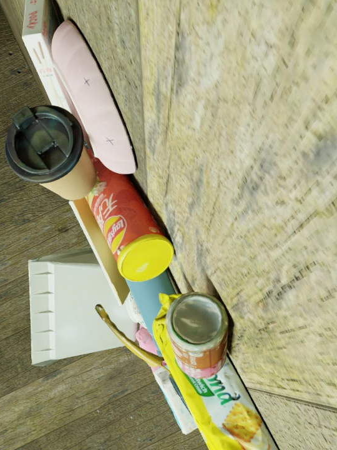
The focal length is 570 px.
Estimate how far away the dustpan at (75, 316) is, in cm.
113.5
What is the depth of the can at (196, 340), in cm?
58.6
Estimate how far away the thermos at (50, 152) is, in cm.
69.1
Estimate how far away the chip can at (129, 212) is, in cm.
75.9
